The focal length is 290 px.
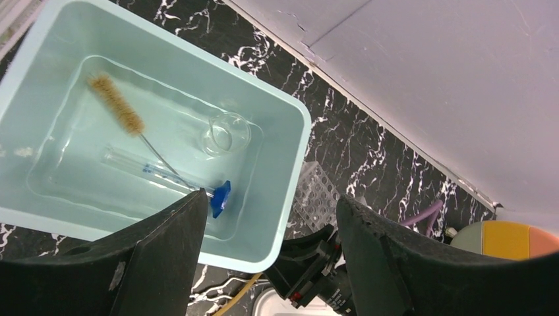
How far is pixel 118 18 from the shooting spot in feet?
0.892

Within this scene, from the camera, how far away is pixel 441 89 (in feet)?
1.679

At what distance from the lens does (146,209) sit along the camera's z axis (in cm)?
39.4

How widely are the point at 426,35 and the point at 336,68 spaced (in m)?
0.173

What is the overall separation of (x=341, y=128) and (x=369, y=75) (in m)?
0.115

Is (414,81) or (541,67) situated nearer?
(541,67)

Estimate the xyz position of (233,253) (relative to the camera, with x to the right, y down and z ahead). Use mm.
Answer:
(-47, 107, 330)

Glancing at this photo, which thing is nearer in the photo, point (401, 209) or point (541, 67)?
point (541, 67)

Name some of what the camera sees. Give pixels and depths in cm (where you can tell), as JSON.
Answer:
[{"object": "tan bristle brush", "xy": [117, 104], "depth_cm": 37.4}, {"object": "blue-capped clear tube", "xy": [165, 174]}, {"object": "small clear beaker", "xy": [227, 133]}, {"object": "clear rack", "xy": [316, 198]}]

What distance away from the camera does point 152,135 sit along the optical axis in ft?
1.327

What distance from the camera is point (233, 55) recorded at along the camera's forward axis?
18.92 inches

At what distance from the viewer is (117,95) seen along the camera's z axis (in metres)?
0.375

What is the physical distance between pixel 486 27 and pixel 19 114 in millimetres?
548

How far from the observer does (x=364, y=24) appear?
1.482 feet

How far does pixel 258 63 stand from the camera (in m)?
0.501

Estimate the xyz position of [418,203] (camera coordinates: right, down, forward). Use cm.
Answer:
(33.9, 10.1, 66.8)

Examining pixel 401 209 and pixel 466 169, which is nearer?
pixel 401 209

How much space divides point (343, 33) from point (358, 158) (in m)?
0.245
